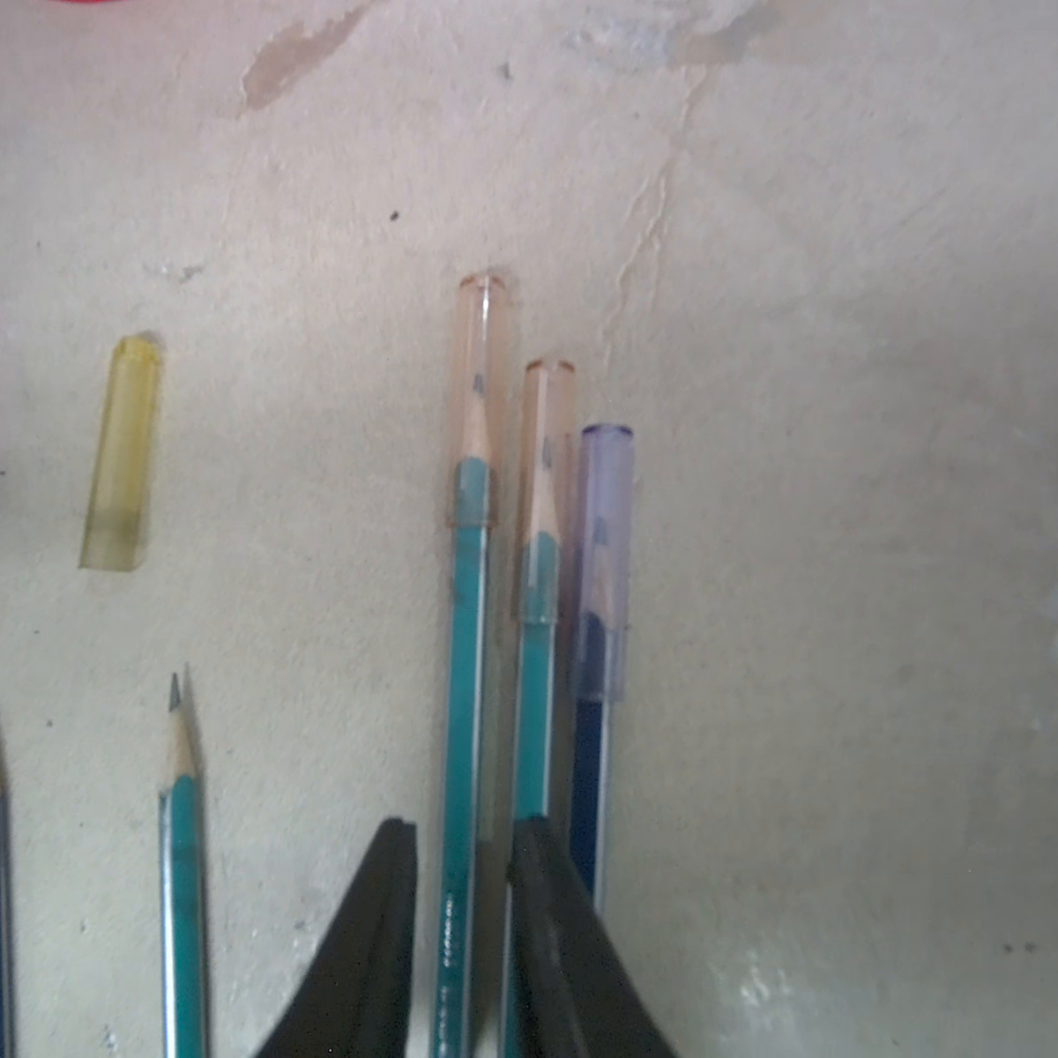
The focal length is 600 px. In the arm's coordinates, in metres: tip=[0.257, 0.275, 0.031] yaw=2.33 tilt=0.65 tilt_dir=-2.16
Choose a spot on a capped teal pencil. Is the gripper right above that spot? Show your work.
Capped teal pencil: at (465, 686)
Where the gripper would land: (481, 832)
Gap right in the image ~ -0.003 m
Gap up in the image ~ 0.025 m
Image right, in the arm's axes = (cos(yaw), sin(yaw)) = (cos(2.33), sin(2.33)) = (-0.688, 0.725)
Image up, in the arm's axes = (-sin(yaw), cos(yaw)) = (-0.725, -0.688)
Move = gap right * image right + gap up * image up = -0.003 * (-0.688, 0.725) + 0.025 * (-0.725, -0.688) = (-0.016, -0.019) m
Target = tip + move = (0.257, 0.275) + (-0.016, -0.019) = (0.241, 0.256) m
Distance to move = sqrt((-0.016)**2 + (-0.019)**2) = 0.025 m
Lined up (within 0.02 m)? 0.025 >= 0.02, so no
